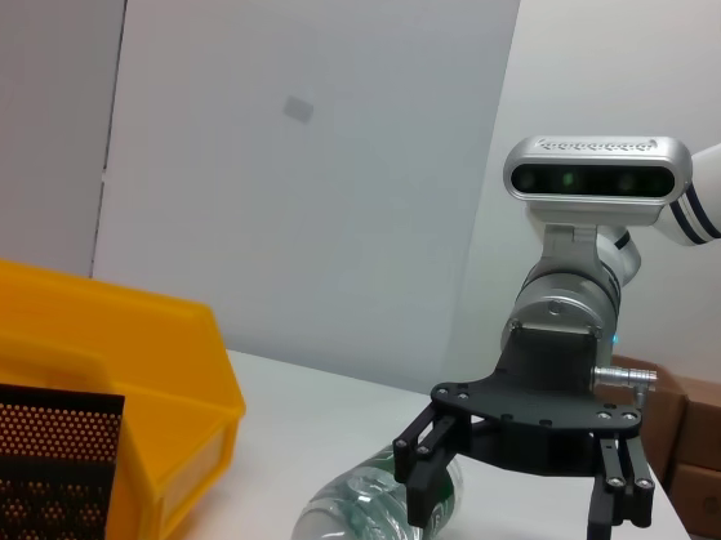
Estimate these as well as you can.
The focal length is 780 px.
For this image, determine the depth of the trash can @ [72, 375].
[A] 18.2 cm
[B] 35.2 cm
B
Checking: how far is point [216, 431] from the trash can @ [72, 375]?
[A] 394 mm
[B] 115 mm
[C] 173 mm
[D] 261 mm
B
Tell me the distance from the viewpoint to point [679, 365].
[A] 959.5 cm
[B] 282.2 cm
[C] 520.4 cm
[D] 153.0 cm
B
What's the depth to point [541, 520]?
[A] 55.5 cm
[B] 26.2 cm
A
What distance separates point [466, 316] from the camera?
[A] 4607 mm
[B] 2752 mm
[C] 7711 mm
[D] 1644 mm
B
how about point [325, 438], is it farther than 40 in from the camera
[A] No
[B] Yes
A
